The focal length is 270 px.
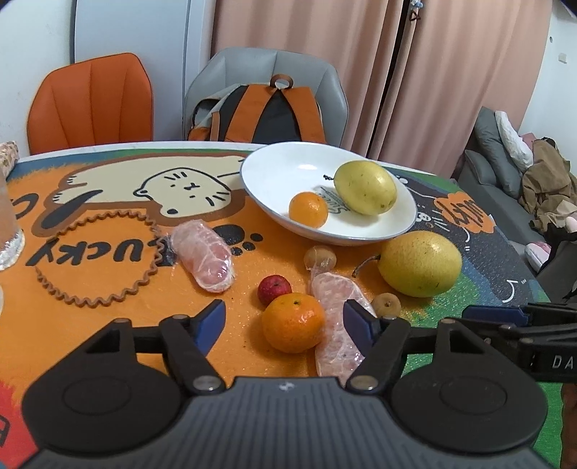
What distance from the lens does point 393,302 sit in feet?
0.665

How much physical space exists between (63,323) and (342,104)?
2.608 ft

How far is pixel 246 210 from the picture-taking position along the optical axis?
0.301 m

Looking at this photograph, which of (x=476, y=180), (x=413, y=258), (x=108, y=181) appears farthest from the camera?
(x=476, y=180)

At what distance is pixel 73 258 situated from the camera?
0.674ft

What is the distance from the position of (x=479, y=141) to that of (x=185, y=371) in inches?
90.98

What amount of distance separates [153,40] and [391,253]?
3.418 feet

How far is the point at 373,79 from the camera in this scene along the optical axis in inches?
50.88

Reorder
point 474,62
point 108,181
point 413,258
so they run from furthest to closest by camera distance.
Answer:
point 474,62 → point 108,181 → point 413,258

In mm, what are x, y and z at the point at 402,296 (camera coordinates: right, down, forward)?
(114, 55, 238)

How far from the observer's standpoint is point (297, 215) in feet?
0.857

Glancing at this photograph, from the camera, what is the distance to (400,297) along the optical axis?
23.7cm

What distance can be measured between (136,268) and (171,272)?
35 mm

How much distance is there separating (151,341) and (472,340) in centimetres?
11.5

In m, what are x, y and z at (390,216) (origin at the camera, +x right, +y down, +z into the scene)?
(0.124, -0.028, 0.300)

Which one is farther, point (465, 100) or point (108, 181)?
point (465, 100)

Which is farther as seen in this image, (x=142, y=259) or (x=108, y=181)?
(x=108, y=181)

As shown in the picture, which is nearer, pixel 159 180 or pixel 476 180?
pixel 159 180

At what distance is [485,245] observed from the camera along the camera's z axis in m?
0.334

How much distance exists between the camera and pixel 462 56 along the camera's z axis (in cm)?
114.5

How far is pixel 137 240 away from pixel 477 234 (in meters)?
0.472

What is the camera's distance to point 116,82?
2.216 ft

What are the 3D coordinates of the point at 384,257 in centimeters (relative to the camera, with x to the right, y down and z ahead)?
(8.9, 1.5, 23.0)
